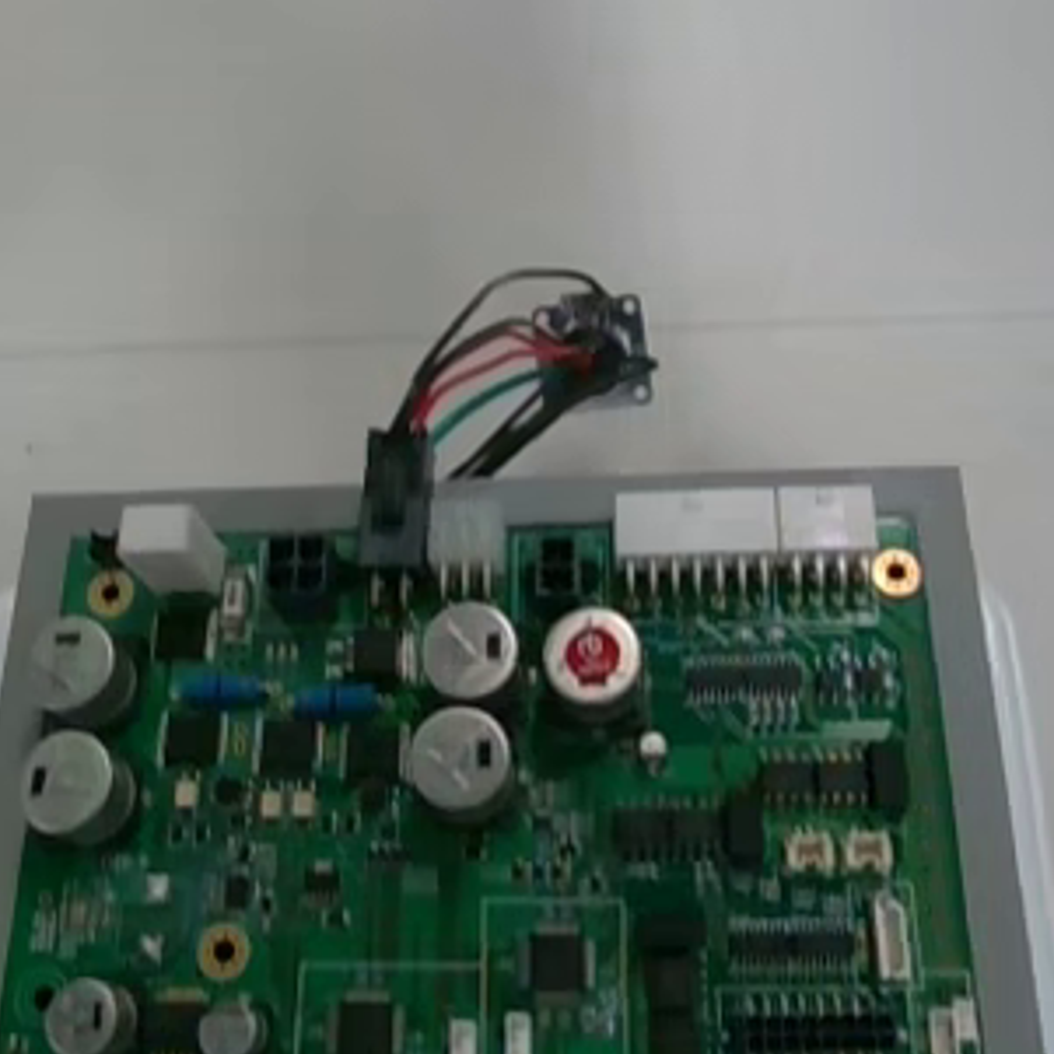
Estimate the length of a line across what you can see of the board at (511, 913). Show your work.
Real span ≈ 17.2 cm
Endpoints: (16, 904), (965, 923)
Span in pixels = √((965 - 16)² + (923 - 904)²) = 949 px
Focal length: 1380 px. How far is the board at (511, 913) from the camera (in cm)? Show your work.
Distance = focal length · real span / span in pixels = 1380 · 17.2 / 949 = 25.0 cm
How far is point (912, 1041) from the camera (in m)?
0.231
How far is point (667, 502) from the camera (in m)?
0.268
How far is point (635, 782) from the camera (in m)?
0.255
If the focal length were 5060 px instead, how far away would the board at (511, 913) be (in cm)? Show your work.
Distance = focal length · real span / span in pixels = 5060 · 17.2 / 949 = 91.7 cm
